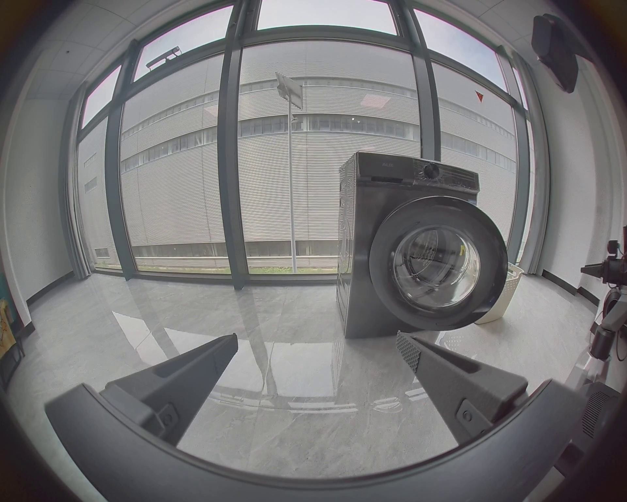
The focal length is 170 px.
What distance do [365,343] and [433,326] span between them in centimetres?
33.9

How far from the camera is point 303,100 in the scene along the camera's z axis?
96.1cm

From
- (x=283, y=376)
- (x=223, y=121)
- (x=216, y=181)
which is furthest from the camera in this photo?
(x=216, y=181)

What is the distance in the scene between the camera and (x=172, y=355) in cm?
61.2

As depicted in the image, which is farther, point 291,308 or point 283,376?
point 291,308

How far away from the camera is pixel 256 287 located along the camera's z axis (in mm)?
1299

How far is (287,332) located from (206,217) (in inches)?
42.45

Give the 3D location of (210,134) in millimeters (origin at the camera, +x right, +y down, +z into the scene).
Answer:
(-769, -876, 1005)

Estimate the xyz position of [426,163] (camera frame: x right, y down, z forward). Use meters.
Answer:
(0.423, -0.323, 0.513)

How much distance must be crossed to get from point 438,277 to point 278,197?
43.65 inches

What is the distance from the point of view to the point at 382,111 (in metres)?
0.979

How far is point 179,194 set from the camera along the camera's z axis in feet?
3.786

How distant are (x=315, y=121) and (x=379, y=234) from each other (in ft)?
3.218

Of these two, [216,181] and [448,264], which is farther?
[216,181]

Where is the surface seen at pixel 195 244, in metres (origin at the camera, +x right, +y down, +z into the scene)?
(-1.024, -0.058, 1.301)

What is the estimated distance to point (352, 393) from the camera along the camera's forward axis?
0.520 m

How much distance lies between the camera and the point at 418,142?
1.046 m

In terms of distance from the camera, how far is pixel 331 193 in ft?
3.881

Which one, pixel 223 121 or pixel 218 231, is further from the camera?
pixel 218 231

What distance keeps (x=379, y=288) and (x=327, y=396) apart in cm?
46.4

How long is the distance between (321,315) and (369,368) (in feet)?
1.406

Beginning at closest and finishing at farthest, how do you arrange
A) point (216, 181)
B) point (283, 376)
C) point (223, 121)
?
point (283, 376)
point (223, 121)
point (216, 181)

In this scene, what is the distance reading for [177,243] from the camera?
129.7cm
